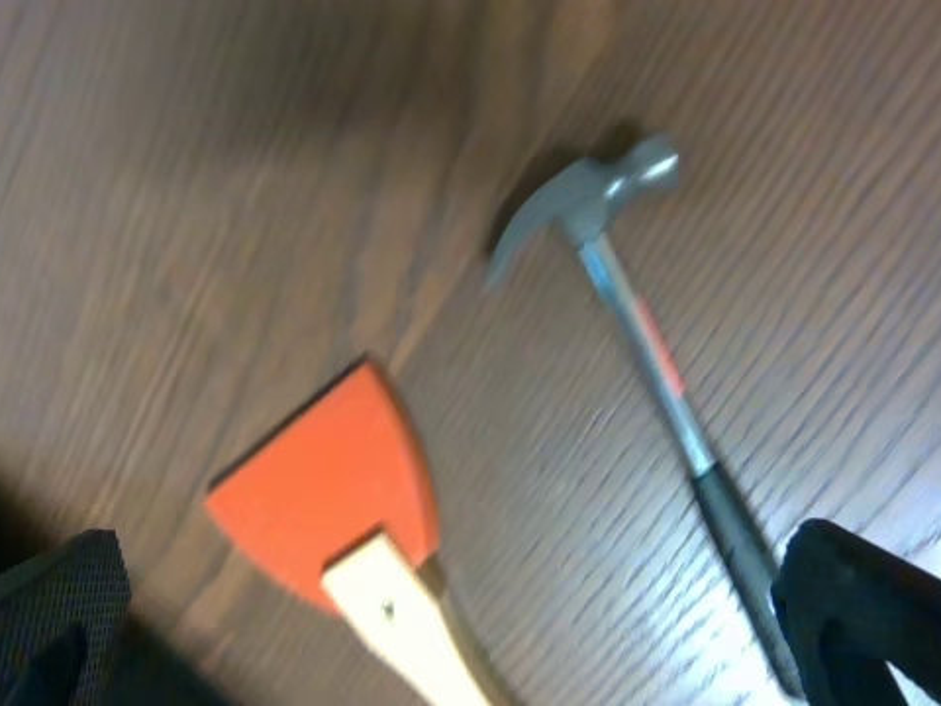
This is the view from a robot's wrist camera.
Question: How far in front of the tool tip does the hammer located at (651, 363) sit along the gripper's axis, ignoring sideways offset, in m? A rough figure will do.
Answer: Looks like 0.11 m.

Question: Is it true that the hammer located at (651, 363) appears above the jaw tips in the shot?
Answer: Yes.

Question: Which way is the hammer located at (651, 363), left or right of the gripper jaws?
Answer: right

